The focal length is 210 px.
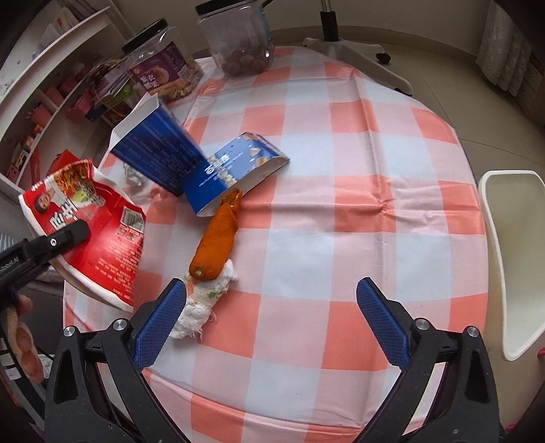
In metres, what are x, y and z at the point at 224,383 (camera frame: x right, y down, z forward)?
(-0.042, 0.141, 0.141)

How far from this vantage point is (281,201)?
19.0cm

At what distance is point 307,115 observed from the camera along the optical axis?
0.224 m

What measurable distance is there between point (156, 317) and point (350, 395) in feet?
0.500

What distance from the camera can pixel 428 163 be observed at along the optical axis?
166 mm

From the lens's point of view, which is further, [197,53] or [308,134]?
[197,53]

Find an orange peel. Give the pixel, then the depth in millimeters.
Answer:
(218, 239), 169 millimeters

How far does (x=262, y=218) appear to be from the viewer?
0.622ft

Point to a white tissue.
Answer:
[201,300]

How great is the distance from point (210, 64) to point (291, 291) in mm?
472

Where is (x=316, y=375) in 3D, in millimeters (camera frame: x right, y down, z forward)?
(34, 119, 130)

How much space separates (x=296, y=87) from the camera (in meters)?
0.248

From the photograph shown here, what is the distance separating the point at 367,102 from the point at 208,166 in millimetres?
201

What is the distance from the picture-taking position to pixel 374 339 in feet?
0.425

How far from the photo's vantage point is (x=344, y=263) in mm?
158

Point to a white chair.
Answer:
(511,256)

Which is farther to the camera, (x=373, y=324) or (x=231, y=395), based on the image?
(x=231, y=395)

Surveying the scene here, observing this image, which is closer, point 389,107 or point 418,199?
point 418,199

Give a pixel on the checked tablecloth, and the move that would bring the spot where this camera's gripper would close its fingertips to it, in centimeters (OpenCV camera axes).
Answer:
[341,204], offset (5.8, -5.2, 4.5)

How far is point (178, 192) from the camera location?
220 millimetres

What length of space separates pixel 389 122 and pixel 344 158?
3.20 inches
